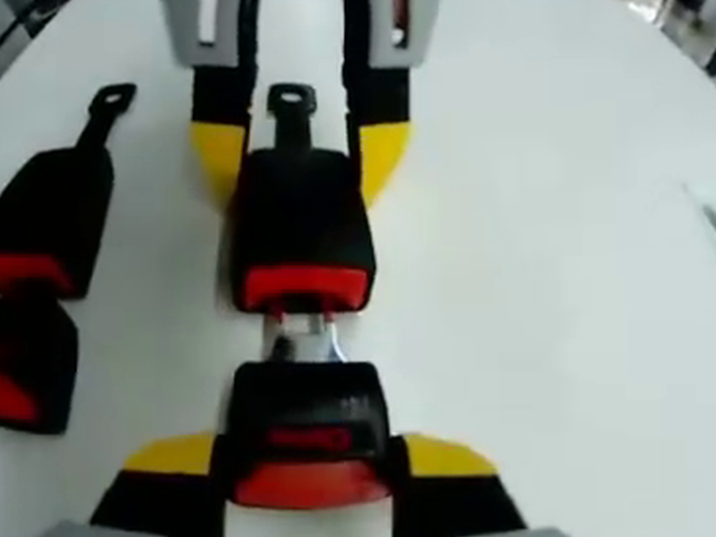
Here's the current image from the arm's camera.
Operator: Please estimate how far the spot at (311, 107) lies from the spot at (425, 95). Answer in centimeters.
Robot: 8.8 cm
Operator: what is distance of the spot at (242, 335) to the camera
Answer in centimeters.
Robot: 15.2 cm
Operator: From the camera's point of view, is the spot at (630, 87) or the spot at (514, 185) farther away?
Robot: the spot at (630, 87)
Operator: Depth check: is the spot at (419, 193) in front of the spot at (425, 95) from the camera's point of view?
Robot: yes
